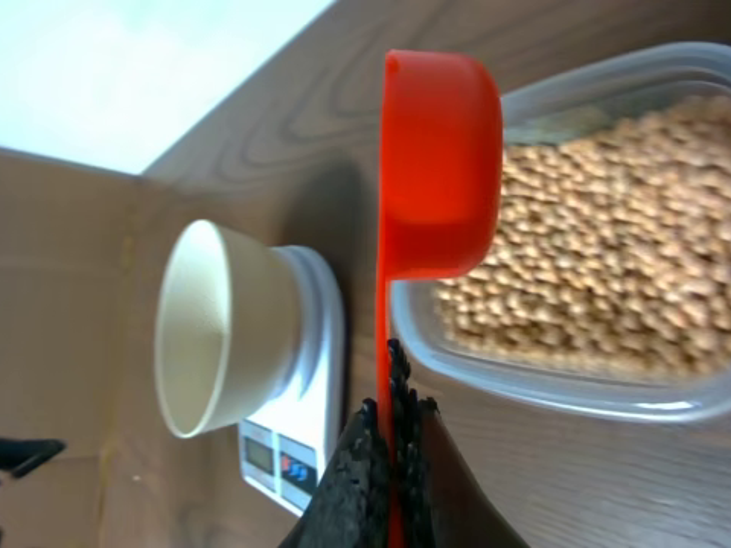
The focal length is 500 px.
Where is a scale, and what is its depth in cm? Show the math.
Pixel: (288, 433)
Opposite edges: (275, 499), (323, 261)
Size in pixels = sqrt((323 - 275)**2 + (499 - 261)**2) = 243 px
Real size ~ 21.3 cm
Depth = focal length * real size / size in pixels = 500 * 21.3 / 243 = 43.8 cm
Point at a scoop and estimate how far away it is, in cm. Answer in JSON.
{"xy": [440, 180], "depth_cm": 9.9}
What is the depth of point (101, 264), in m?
1.042
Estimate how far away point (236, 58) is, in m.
0.578
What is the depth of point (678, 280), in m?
0.162
